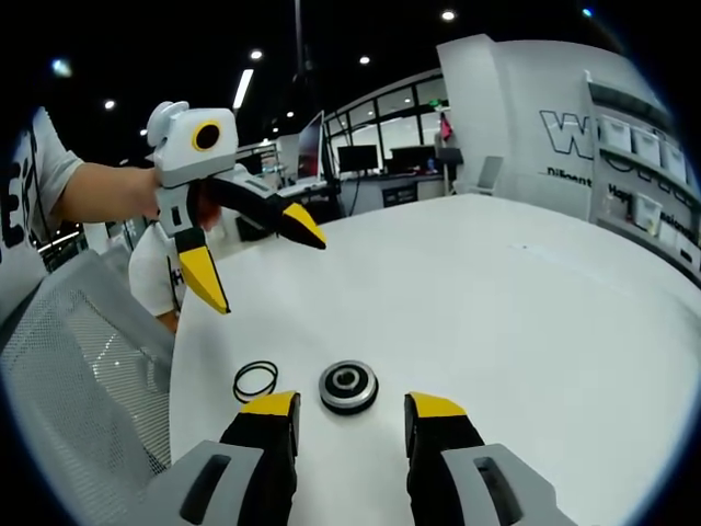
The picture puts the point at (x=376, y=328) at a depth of 23.1 centimeters.
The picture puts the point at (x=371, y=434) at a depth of 13.1 centimeters.
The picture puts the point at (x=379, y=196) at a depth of 194.6 centimeters.
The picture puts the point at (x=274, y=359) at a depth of 20.5 centimeters.
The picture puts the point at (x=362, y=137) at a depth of 379.8 centimeters.
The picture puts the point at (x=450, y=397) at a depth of 14.6 centimeters.
